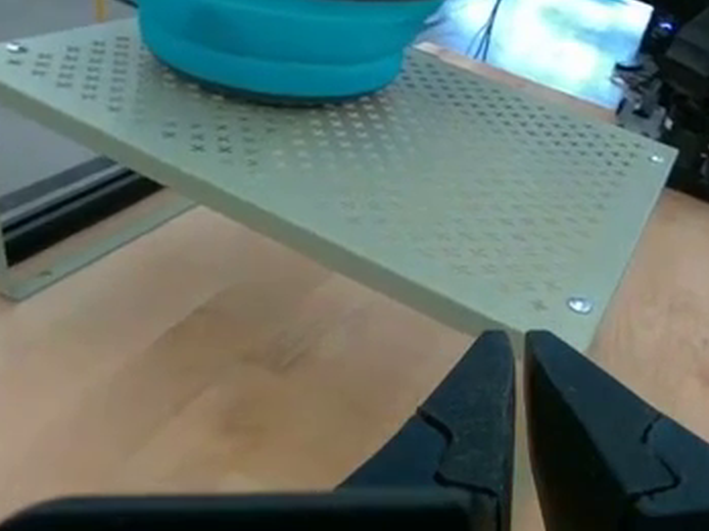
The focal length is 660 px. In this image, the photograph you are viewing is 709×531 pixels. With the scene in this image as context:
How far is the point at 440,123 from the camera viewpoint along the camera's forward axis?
0.356 meters

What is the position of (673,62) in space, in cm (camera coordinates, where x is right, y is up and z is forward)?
(33.5, 21.5, 64.8)

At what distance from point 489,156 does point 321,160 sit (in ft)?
0.290

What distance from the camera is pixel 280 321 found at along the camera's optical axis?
1.454 ft

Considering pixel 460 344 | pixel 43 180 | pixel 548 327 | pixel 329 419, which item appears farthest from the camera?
pixel 43 180

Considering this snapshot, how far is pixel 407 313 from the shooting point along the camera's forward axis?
466 mm

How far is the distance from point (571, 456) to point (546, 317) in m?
0.165

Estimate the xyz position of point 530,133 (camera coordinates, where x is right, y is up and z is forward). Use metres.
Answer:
(0.100, 0.075, 0.363)

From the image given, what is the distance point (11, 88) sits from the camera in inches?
12.57

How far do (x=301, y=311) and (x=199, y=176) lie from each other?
7.50 inches

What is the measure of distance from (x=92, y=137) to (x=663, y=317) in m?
0.420

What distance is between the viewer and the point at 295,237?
264 millimetres

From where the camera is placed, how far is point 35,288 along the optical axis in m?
0.440

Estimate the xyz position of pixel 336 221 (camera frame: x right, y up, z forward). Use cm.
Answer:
(-0.6, 1.8, 26.5)

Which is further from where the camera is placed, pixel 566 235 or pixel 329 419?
pixel 329 419

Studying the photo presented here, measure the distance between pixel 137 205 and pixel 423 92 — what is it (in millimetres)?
251

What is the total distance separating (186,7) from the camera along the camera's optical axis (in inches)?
11.79

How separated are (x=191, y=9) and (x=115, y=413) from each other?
0.211 m

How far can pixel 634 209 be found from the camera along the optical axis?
310 millimetres

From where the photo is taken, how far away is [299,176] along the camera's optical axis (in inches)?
11.35

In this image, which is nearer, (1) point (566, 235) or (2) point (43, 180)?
(1) point (566, 235)

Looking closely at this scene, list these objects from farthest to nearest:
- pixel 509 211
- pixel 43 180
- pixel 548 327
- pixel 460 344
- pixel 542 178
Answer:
pixel 43 180
pixel 460 344
pixel 542 178
pixel 509 211
pixel 548 327

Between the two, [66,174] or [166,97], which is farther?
[66,174]
